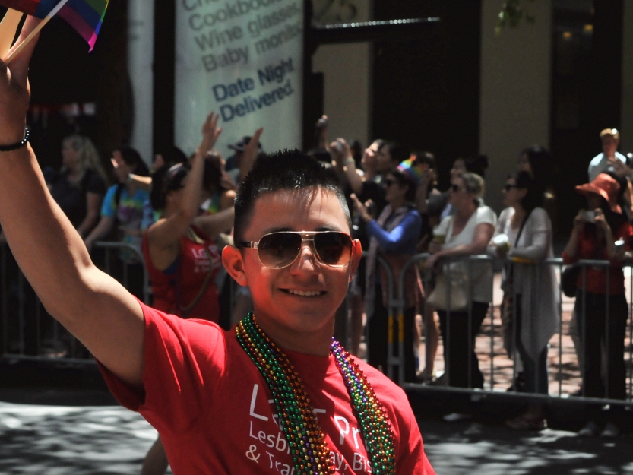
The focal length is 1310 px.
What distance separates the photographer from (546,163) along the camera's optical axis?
10809 mm

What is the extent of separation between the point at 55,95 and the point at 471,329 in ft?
34.4

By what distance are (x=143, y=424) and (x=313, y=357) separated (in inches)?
276

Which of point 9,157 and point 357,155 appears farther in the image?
point 357,155

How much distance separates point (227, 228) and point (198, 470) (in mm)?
5457

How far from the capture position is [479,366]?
9.99 m

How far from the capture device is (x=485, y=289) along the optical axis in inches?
383

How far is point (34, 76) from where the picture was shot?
18.7 metres

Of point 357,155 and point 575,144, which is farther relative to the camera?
point 575,144

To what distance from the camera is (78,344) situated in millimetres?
11238

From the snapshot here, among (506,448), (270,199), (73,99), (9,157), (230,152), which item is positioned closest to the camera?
(9,157)

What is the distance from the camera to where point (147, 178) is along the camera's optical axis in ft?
37.8

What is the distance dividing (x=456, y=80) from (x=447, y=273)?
50.9 feet

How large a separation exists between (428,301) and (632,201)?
175 cm

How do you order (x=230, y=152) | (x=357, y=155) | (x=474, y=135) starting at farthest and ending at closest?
(x=474, y=135) → (x=357, y=155) → (x=230, y=152)

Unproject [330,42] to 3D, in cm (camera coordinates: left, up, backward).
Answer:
(-13, 189, -1272)

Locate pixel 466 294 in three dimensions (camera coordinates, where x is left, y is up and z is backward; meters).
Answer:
(-1.12, -0.42, -9.71)

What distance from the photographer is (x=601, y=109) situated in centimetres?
2694

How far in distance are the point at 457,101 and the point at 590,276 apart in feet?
52.0

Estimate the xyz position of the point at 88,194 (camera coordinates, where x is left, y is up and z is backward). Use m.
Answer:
(2.05, 0.39, -11.90)

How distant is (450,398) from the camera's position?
386 inches

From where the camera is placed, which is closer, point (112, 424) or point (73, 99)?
point (112, 424)

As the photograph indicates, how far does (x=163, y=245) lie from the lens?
6894 mm
